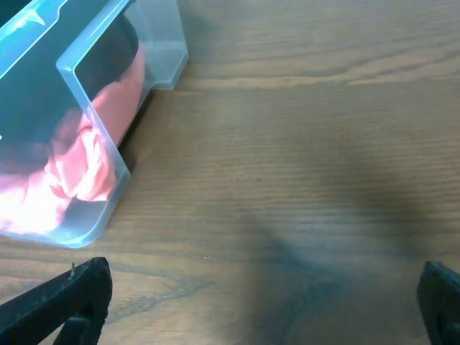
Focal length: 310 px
Input: What forward advance puts the fingertips level with the container at (61, 73)? A rough figure will do.
Output: Around 115 millimeters to go.
Input: From what the wrist cam shows, up or down to be dead-on the container at (61, 73)?
Output: Move the hand up.
Input: Is the fingertip distance to the garment at (21, 192) shorter than 400 millimeters?
Output: Yes
Input: Is it a move to the right to line the TCP up with the container at (61, 73)?
Output: No
